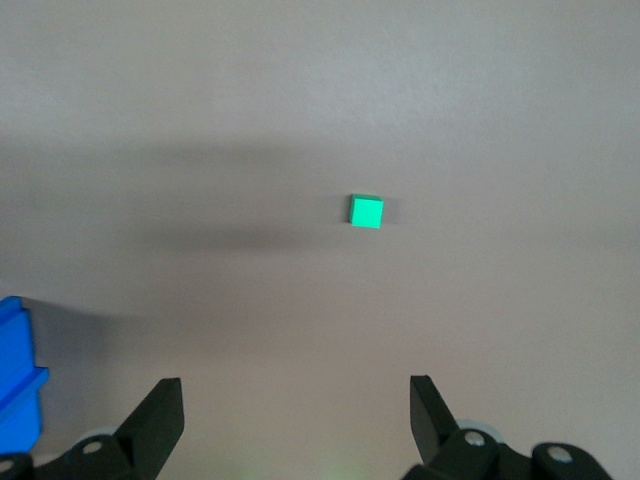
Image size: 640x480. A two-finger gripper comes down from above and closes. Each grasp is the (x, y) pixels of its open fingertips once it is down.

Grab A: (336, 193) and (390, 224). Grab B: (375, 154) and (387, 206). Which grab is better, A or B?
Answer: A

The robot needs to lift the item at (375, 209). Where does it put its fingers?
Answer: [[343, 206], [386, 211]]

